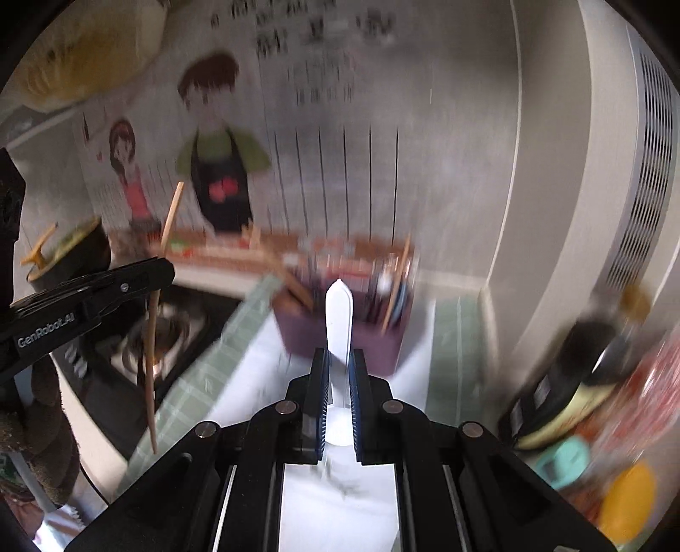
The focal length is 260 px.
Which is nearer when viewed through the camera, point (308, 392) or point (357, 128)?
point (308, 392)

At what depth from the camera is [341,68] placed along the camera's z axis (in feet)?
0.921

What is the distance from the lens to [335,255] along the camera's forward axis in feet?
1.647

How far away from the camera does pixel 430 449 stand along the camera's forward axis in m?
0.058

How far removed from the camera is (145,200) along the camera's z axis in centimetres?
56.8

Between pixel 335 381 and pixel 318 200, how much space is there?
1.240ft

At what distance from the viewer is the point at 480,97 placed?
0.251 m

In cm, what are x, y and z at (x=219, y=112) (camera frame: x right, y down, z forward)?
(-22.3, -32.7, 36.7)

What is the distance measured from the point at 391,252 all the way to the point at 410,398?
0.252 meters

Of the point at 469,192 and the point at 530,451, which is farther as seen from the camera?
the point at 469,192

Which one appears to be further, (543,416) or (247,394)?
(247,394)

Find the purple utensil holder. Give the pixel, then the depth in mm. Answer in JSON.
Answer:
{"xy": [378, 347], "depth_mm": 322}

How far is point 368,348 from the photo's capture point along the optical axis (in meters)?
0.328

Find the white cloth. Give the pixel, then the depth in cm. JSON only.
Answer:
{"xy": [341, 492], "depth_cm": 23.9}

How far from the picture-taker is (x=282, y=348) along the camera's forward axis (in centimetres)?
42.1

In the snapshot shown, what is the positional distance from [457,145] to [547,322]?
0.267m

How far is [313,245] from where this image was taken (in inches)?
19.81

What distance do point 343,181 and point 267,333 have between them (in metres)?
0.291

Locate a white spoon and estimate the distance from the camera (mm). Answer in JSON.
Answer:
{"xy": [338, 315], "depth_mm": 118}

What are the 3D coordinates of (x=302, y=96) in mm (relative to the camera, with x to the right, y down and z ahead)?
(-57, -298, 324)
